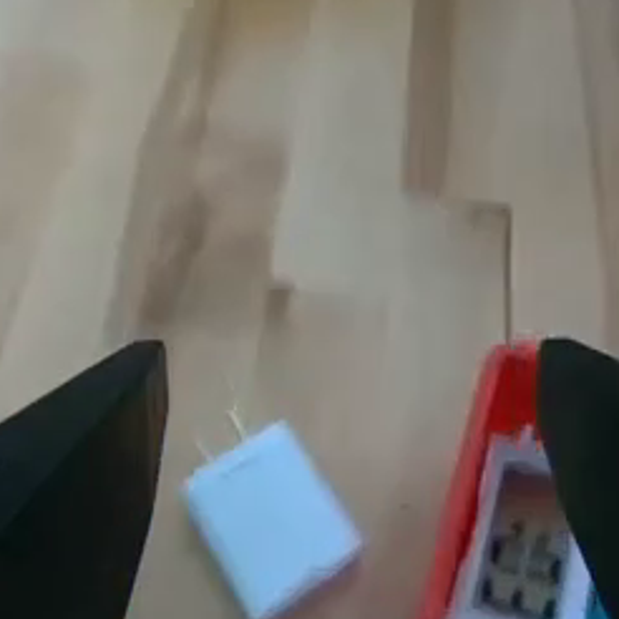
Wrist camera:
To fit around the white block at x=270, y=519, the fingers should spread 1.4 inches.
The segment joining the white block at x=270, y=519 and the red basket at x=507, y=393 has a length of 3.0 inches.
